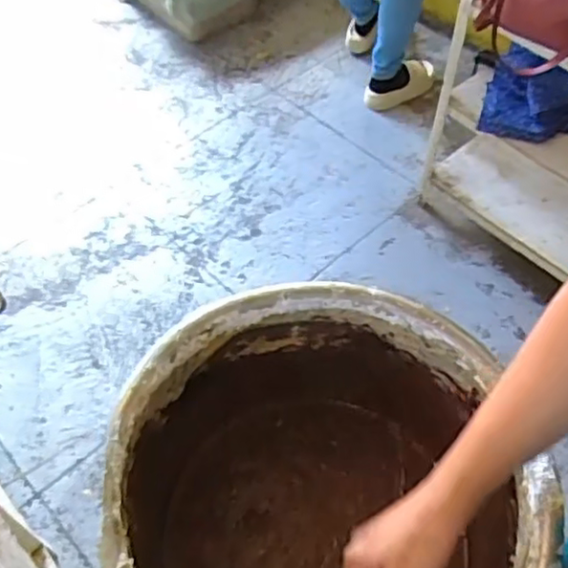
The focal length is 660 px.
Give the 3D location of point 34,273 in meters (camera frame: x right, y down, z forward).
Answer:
(-0.633, -0.028, 1.675)

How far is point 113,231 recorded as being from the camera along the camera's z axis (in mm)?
1770

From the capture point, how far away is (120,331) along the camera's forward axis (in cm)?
156.3

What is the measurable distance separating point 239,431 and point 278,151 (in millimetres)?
1309

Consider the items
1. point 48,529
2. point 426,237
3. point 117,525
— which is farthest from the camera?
point 426,237

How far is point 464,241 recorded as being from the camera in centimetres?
169.6

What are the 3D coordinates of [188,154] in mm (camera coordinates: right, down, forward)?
(-278, -379, 1927)

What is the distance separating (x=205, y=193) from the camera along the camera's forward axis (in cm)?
183.5

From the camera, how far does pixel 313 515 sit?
0.685 meters

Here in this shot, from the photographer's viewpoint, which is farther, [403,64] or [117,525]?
[403,64]

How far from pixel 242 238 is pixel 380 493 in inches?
43.43

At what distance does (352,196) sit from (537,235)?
506 millimetres

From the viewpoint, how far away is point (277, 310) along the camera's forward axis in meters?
0.594

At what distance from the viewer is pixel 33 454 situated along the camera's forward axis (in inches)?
54.43

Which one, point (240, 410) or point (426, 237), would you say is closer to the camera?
point (240, 410)

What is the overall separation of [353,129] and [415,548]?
1.618m

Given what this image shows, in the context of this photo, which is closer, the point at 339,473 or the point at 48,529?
the point at 339,473

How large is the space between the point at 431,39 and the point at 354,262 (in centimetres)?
98.3

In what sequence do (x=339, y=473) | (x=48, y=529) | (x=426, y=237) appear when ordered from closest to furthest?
(x=339, y=473), (x=48, y=529), (x=426, y=237)

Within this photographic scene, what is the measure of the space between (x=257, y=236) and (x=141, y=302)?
349mm

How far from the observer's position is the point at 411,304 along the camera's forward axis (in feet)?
1.926

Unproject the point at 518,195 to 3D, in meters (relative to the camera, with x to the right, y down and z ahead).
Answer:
(0.587, -0.221, 1.645)

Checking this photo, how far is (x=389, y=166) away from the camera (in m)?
1.874
